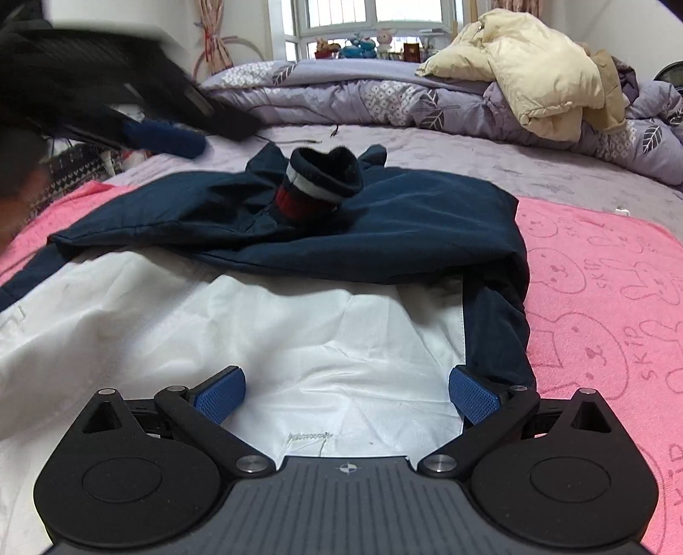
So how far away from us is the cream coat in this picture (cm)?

Roughly 49.4 centimeters

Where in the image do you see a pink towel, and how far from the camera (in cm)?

[597, 299], 19.4 centimeters

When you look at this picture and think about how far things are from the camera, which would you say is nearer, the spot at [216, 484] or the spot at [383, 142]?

The spot at [216, 484]

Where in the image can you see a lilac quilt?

[384, 97]

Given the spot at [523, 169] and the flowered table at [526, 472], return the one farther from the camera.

No flowered table visible

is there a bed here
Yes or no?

Yes

